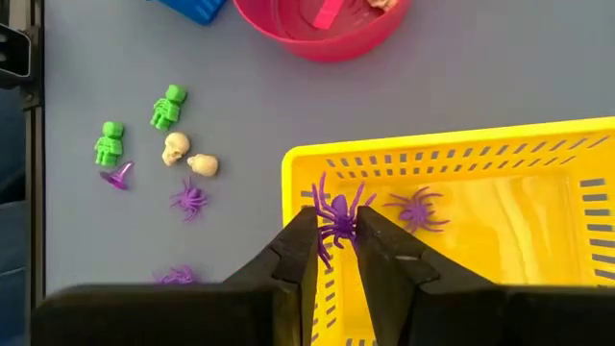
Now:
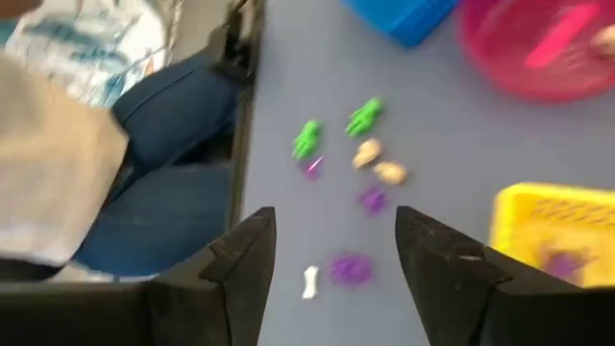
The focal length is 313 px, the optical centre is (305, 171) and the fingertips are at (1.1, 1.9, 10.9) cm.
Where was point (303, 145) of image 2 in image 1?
[105, 150]
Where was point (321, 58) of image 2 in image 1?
[115, 47]
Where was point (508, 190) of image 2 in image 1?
[286, 156]
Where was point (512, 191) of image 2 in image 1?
[290, 156]
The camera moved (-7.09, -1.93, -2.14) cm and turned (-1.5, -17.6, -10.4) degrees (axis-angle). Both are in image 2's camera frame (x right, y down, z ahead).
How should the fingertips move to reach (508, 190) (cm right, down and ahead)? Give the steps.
Match in image 1: (286, 156)
Lens distortion: small
Corrected for the turn = (286, 156) rotated by (1.5, 17.6, 10.4) degrees = (387, 153)
Shift in x = 387 - 508 = -121 px
Pixels from centre = 387 - 305 = 82 px
Depth = (focal length * move right - pixels from centre * move ahead) / shift = (313 * (-7.09) - 82 * (-2.14)) / (-121) = (-2219.17 - (-175.48)) / (-121) = -2043.69 / (-121) = 16.9 cm
Right of the camera = (x - centre x) * depth / focal length = (508 - 305) * 16.9 / 313 = 11.0 cm
Down from the camera = (y - centre y) * depth / focal length = (190 - 171) * 16.9 / 313 = 1.0 cm
Offset = (right, down, depth) - fingertips = (11.0, 1.0, 16.9) - (1.1, 1.9, 10.9) = (9.9, -0.9, 6.0) cm
If I closed now, would that point be between the fingertips? no
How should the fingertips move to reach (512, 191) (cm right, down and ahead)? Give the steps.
Match in image 1: (290, 156)
Lens distortion: small
Corrected for the turn = (290, 156) rotated by (1.5, 17.6, 10.4) degrees = (391, 154)
Shift in x = 391 - 512 = -121 px
Pixels from centre = 391 - 305 = 86 px
Depth = (focal length * move right - pixels from centre * move ahead) / shift = (313 * (-7.09) - 86 * (-2.14)) / (-121) = (-2219.17 - (-184.04)) / (-121) = -2035.13 / (-121) = 16.8 cm
Right of the camera = (x - centre x) * depth / focal length = (512 - 305) * 16.8 / 313 = 11.1 cm
Down from the camera = (y - centre y) * depth / focal length = (191 - 171) * 16.8 / 313 = 1.1 cm
Offset = (right, down, depth) - fingertips = (11.1, 1.1, 16.8) - (1.1, 1.9, 10.9) = (10.0, -0.8, 5.9) cm
If I closed now, would that point be between the fingertips? no
